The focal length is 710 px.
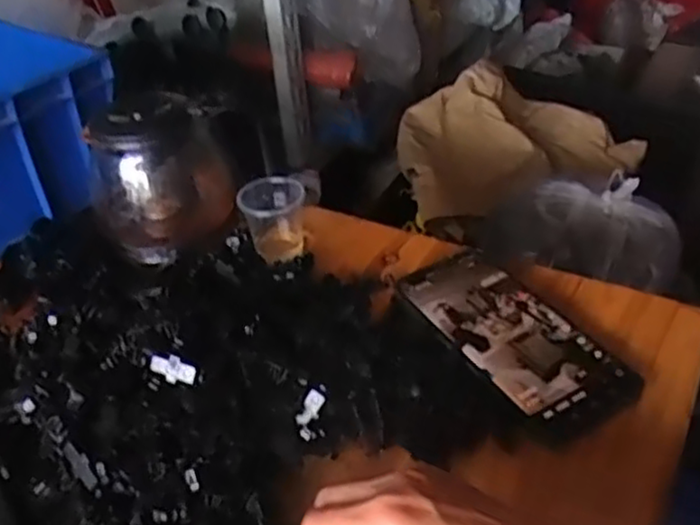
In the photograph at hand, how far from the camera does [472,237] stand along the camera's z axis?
983 millimetres

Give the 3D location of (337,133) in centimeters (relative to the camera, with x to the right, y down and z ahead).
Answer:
(-2.3, -23.5, 130.5)

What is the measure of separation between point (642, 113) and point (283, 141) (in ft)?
2.079

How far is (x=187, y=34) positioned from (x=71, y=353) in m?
0.706

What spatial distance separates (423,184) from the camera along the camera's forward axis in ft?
3.175

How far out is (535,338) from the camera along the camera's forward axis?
0.448 meters

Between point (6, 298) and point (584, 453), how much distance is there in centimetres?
41.6

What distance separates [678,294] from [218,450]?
792 mm

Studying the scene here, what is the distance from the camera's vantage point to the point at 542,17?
223.1 centimetres

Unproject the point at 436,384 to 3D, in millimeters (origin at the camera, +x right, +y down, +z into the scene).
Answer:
(51, 72, 419)

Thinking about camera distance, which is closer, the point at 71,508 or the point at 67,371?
the point at 71,508

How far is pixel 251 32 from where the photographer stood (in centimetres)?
126.1

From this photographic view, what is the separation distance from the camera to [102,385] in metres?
0.400

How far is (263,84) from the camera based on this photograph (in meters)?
1.227

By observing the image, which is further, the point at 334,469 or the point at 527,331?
the point at 527,331

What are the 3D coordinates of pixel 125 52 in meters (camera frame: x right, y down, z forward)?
(-0.320, -0.299, 1.032)

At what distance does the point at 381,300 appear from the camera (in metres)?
0.505

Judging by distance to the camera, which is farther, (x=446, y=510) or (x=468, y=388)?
(x=468, y=388)

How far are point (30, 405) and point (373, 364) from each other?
19.2 cm

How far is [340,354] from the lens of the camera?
1.390 feet

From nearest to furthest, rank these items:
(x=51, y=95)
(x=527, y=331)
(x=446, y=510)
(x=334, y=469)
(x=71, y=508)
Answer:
(x=446, y=510)
(x=71, y=508)
(x=334, y=469)
(x=527, y=331)
(x=51, y=95)

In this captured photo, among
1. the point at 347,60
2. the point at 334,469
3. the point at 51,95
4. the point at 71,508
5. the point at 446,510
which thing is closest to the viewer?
the point at 446,510

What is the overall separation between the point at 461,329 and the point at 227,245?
202mm
